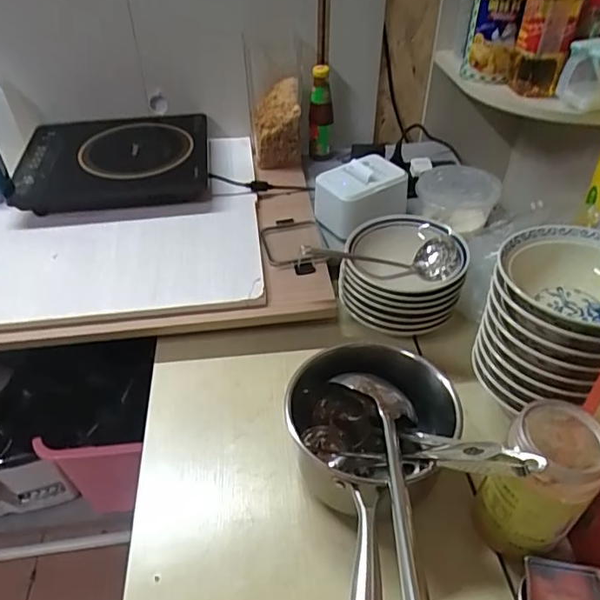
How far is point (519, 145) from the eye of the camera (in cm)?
116.9

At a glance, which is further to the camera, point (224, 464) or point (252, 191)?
point (252, 191)

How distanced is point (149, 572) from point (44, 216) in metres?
0.676

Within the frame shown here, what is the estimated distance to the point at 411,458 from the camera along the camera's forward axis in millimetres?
554

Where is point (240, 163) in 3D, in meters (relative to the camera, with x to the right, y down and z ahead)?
(-0.133, -0.304, 1.178)

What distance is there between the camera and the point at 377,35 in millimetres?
1003

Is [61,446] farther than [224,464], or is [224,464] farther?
[61,446]

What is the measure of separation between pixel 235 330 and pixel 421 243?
1.012ft

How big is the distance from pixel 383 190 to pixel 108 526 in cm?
110.8

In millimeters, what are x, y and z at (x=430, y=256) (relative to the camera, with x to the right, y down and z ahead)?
(195, -66, 791)

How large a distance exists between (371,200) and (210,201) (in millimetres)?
290

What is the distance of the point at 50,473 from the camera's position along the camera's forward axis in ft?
4.185

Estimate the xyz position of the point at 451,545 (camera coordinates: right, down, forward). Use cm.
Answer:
(16.6, 26.9, 57.9)

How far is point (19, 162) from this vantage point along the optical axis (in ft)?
3.508

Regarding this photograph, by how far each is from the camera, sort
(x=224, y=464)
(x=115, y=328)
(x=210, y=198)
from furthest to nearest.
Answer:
(x=210, y=198)
(x=115, y=328)
(x=224, y=464)

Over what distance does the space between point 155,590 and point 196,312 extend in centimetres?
36.4

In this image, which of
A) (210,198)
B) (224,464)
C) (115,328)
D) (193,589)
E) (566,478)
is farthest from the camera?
(210,198)

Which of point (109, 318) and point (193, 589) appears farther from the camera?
point (109, 318)

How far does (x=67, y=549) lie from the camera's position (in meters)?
1.337

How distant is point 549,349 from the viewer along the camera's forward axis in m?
0.566

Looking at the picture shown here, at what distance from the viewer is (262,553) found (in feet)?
1.905

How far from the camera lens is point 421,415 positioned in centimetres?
65.2

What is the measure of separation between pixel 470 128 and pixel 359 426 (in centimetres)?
77.9
